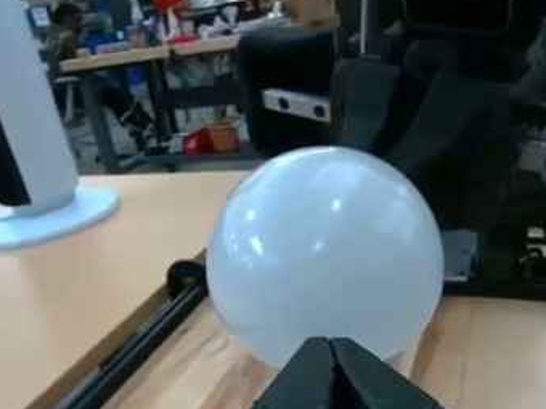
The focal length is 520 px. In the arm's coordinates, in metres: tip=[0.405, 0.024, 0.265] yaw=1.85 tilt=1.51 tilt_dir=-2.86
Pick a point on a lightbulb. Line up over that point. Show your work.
Lightbulb: pixel (326, 267)
Spot straight below the gripper: below the image
Error right in the image ≈ 0.002 m
Error up in the image ≈ 0.009 m
Image right, in the arm's axes = (cos(yaw), sin(yaw)) = (cos(1.85), sin(1.85)) = (-0.276, 0.961)
Image up, in the arm's axes = (-sin(yaw), cos(yaw)) = (-0.961, -0.276)
Move = error right × image right + error up × image up = 0.002 × (-0.276, 0.961) + 0.009 × (-0.961, -0.276) = (-0.009, -0.001) m
Goal = tip + move = (0.405, 0.024) + (-0.009, -0.001) = (0.396, 0.023) m
Length of the move = √((-0.009)² + (-0.001)²) = 0.009 m
Lined up to begin with (within 0.02 m)? 0.009 < 0.02, so yes
